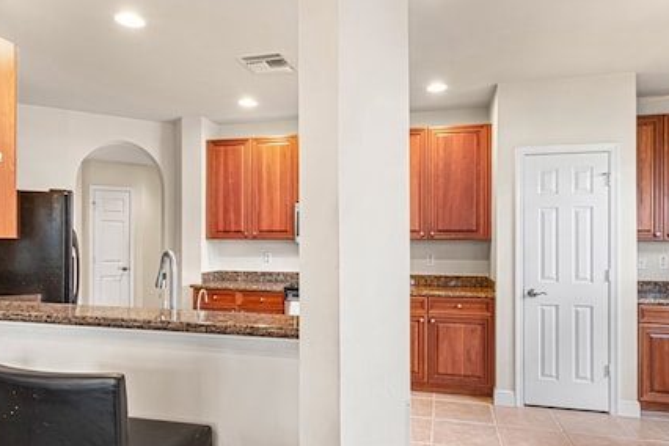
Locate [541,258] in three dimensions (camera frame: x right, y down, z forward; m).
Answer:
(1.63, 0.28, 3.98)

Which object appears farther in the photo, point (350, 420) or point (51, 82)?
point (51, 82)

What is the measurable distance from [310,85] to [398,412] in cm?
100

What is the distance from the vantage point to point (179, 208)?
5318mm

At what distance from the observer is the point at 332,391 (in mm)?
1335

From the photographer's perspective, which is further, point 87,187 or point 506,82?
point 87,187

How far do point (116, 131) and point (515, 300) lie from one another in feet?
13.9

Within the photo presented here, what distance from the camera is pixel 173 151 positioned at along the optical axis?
542 cm

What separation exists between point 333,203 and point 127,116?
4.52 metres

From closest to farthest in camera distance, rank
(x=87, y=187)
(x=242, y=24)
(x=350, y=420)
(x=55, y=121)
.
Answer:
(x=350, y=420), (x=242, y=24), (x=55, y=121), (x=87, y=187)

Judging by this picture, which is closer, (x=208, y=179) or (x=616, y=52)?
(x=616, y=52)

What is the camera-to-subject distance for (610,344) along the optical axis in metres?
3.85

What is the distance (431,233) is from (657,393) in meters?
2.10

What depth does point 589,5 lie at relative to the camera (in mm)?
2696

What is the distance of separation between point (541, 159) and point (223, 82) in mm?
2627

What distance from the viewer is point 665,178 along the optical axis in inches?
165

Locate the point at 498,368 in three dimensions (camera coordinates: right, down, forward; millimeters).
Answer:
(1320, 1177, 4023)

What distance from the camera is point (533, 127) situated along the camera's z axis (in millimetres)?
4009

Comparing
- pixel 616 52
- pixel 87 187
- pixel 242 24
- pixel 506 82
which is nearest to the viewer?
pixel 242 24

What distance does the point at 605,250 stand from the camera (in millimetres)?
3866

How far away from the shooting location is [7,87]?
235 cm

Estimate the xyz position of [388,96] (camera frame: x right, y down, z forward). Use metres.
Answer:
(0.16, -0.38, 1.49)

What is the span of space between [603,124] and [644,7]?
130 cm
